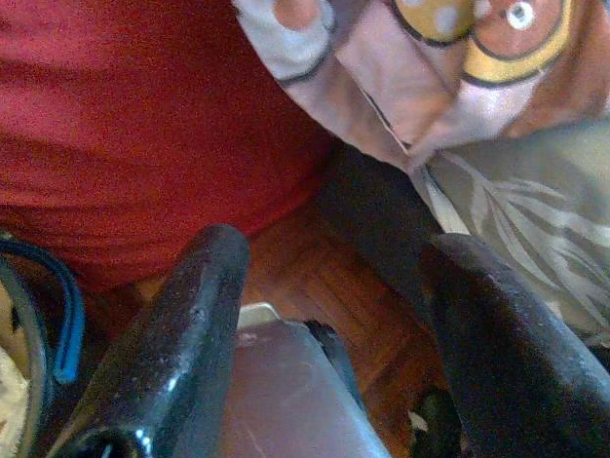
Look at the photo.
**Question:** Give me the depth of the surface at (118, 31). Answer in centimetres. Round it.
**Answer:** About 23 centimetres.

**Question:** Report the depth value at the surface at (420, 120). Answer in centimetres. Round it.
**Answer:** 24 centimetres.

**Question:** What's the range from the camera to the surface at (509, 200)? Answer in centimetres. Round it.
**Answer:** Around 31 centimetres.

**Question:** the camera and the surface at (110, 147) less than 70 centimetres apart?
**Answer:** yes

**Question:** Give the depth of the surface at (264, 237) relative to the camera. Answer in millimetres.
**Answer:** Around 602 millimetres.

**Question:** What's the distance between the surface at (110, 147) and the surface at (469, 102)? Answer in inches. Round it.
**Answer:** ~10 inches

